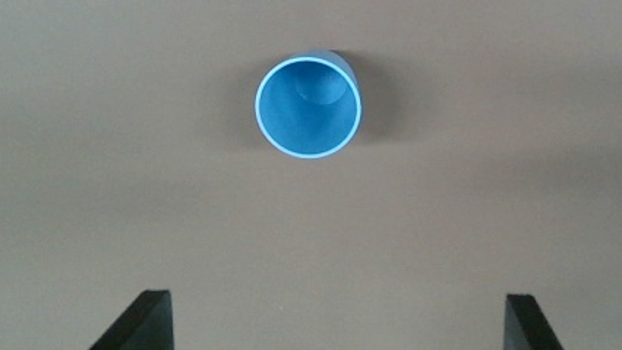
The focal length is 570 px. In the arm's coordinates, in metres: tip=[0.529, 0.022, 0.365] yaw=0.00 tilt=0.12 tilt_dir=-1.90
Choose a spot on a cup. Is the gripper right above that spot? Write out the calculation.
Cup: at (308, 103)
Going straight down, the gripper lands at: (380, 77)
Offset right in the image ≈ -0.067 m
Offset up in the image ≈ -0.023 m
Image right, in the arm's axes = (cos(yaw), sin(yaw)) = (cos(0.00), sin(0.00)) = (1.000, 0.000)
Image up, in the arm's axes = (-sin(yaw), cos(yaw)) = (0.000, 1.000)
Move = offset right × image right + offset up × image up = -0.067 × (1.000, 0.000) + (-0.023) × (0.000, 1.000) = (-0.067, -0.023) m
New position = tip + move = (0.529, 0.022) + (-0.067, -0.023) = (0.462, -0.001) m
Length of the move = √((-0.067)² + (-0.023)²) = 0.071 m
Lined up (within 0.02 m)? 0.071 ≥ 0.02, so no
